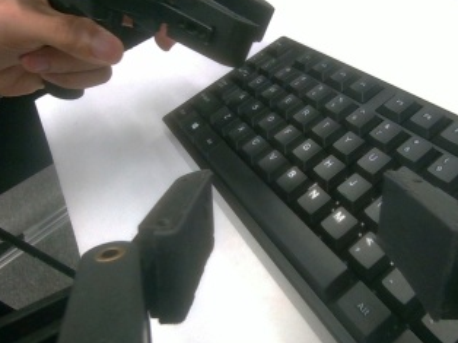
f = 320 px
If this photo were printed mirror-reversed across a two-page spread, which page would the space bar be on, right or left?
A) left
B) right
A)

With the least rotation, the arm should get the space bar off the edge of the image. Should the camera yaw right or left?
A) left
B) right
A)

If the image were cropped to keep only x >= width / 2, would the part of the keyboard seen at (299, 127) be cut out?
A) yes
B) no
B)

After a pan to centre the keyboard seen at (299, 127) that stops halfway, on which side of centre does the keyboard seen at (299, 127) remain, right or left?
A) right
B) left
A)

